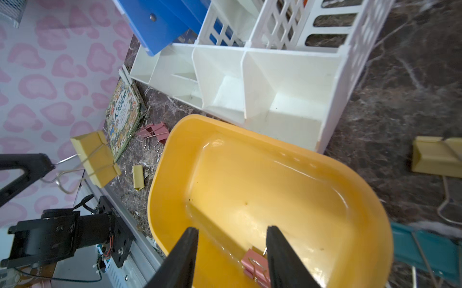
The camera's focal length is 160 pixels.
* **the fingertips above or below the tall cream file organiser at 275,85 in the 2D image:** below
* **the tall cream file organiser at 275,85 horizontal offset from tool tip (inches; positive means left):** -2.1
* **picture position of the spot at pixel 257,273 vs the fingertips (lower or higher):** lower
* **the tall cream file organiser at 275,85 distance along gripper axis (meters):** 0.144
